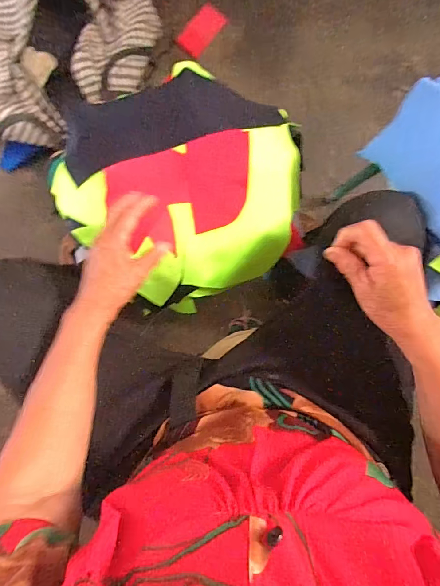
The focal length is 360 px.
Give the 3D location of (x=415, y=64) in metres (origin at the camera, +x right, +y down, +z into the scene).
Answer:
(0.512, -0.594, 0.956)

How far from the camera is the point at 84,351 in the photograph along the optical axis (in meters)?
0.377

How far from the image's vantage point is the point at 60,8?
31.79 inches

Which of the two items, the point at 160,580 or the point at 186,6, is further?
the point at 186,6

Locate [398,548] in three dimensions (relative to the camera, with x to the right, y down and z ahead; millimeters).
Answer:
(109, 157, 210)

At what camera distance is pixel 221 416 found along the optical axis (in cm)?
38.1

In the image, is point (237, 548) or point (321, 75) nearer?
point (237, 548)

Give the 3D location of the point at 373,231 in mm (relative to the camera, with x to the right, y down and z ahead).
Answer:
(140, -55, 326)

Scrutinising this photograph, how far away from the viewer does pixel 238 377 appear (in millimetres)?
449

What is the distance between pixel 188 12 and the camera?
88.0cm

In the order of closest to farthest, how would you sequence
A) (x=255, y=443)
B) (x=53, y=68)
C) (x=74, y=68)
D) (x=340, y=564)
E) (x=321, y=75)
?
(x=340, y=564) → (x=255, y=443) → (x=74, y=68) → (x=53, y=68) → (x=321, y=75)

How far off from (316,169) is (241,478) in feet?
2.755

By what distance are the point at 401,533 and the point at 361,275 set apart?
0.214 meters

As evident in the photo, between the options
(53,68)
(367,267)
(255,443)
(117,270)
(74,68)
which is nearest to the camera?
(255,443)

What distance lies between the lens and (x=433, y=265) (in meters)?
0.411

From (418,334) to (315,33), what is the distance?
2.976 ft

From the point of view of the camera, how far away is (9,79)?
78.9 centimetres

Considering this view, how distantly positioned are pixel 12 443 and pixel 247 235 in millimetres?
392

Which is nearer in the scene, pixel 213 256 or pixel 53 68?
pixel 213 256

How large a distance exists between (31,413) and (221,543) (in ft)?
0.769

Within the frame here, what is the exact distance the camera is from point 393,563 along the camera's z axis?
0.657 ft

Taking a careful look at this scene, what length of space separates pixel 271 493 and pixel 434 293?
0.311 m

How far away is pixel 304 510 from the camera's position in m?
0.233
